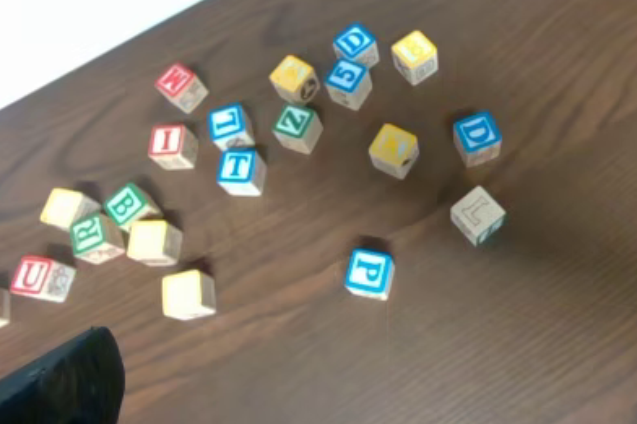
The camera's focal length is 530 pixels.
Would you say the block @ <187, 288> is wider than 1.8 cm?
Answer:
yes
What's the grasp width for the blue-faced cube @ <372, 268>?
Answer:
3.3 cm
